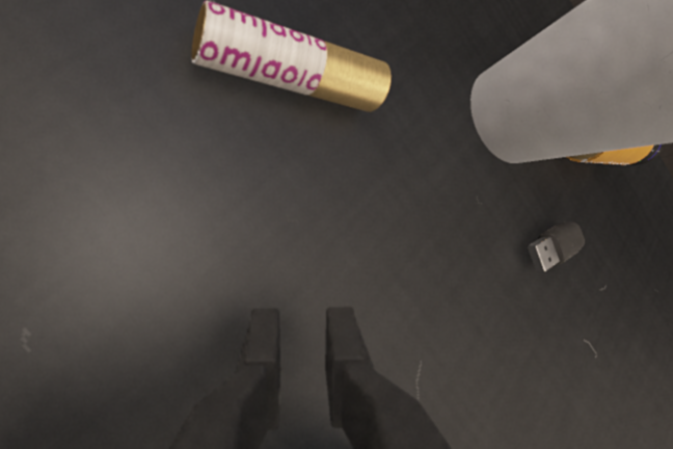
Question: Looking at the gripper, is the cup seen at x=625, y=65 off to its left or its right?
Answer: Right

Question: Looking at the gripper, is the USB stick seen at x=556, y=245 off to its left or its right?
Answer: Right

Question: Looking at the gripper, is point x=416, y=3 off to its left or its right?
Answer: Right

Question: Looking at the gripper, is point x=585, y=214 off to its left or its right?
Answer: Right

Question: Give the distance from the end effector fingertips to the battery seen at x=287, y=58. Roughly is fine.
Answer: 8 centimeters

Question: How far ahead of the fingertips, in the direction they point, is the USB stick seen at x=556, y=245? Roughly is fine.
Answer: 7 centimeters

